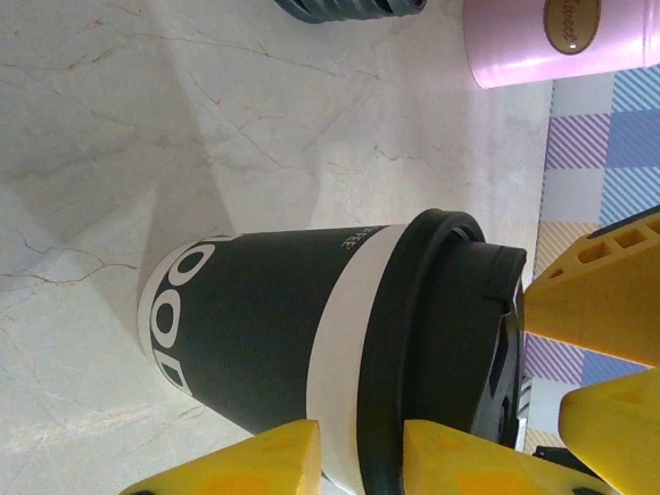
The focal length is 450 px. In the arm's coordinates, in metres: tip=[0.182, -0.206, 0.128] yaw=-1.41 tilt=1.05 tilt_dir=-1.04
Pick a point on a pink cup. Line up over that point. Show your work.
Pink cup: at (519, 40)
Spot straight below the gripper: (359, 443)
Offset right in the picture ≈ 0.326 m
Offset up in the picture ≈ 0.188 m
Picture right, in the arm's axes = (cos(yaw), sin(yaw)) = (cos(-1.41), sin(-1.41)) = (0.160, -0.987)
Picture up, in the arm's axes = (-sin(yaw), cos(yaw)) = (0.987, 0.160)
Move = offset right × picture right + offset up × picture up = 0.326 × (0.160, -0.987) + 0.188 × (0.987, 0.160) = (0.238, -0.292) m
New position = tip + move = (0.182, -0.206) + (0.238, -0.292) = (0.420, -0.498) m
Length of the move = √(0.238² + (-0.292)²) = 0.377 m
Lined up before moving (within 0.02 m)? 0.377 ≥ 0.02, so no
